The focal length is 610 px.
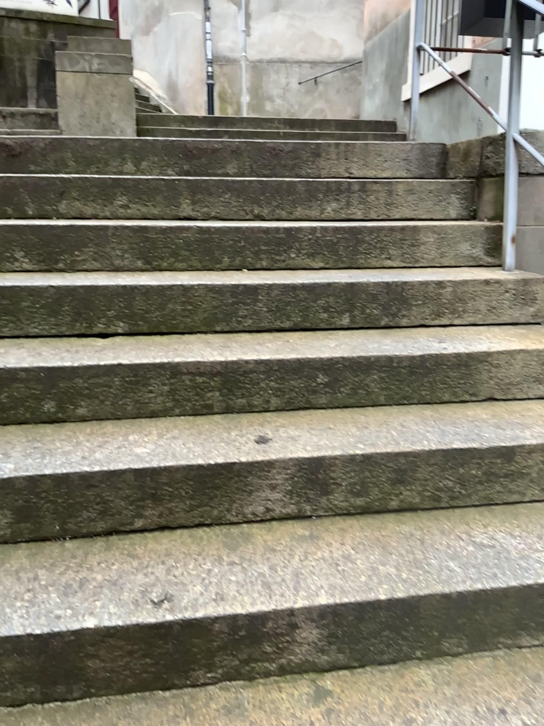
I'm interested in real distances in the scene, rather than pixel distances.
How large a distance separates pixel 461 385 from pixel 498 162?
119 cm

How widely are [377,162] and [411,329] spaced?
1.17 m

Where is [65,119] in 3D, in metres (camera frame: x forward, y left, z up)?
(3.99, 1.35, 1.55)

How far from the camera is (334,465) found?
1.47m

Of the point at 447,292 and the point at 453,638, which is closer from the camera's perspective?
the point at 453,638

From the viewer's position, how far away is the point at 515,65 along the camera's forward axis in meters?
2.11

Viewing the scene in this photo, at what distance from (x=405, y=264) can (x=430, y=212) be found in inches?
17.4

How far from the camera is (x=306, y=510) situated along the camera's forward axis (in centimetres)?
147

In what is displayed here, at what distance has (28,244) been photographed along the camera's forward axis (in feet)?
7.07

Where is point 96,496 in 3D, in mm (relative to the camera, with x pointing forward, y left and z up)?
(1383, 398, -322)

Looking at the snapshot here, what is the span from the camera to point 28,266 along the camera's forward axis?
6.78ft

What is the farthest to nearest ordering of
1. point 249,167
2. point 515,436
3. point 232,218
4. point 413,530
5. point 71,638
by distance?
point 249,167 → point 232,218 → point 515,436 → point 413,530 → point 71,638

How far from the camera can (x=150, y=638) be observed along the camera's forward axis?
1135 mm

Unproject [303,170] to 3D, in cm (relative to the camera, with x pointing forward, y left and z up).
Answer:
(275, -15, 84)

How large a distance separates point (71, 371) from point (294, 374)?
61 cm

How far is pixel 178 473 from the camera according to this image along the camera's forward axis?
55.6 inches

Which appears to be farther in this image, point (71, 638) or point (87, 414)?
point (87, 414)

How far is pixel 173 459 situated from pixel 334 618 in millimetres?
512

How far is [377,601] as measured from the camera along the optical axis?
1194 mm

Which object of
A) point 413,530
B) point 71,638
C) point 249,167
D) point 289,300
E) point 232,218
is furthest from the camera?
point 249,167

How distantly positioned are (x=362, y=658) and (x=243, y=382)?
77 cm

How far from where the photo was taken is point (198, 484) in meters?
1.42
